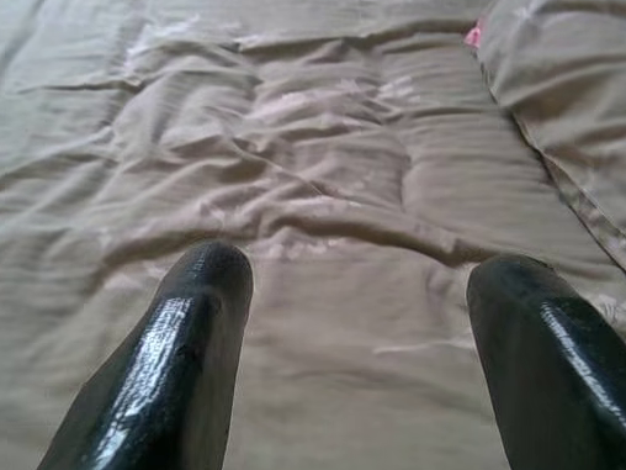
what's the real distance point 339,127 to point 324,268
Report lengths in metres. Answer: 0.193 m.
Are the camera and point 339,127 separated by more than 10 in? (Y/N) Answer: Y.
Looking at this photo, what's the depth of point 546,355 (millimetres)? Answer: 70 mm.
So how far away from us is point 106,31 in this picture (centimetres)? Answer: 66.5 cm.
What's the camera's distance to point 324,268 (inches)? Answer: 15.2 in.
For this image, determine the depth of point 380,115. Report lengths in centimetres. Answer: 54.0 cm.
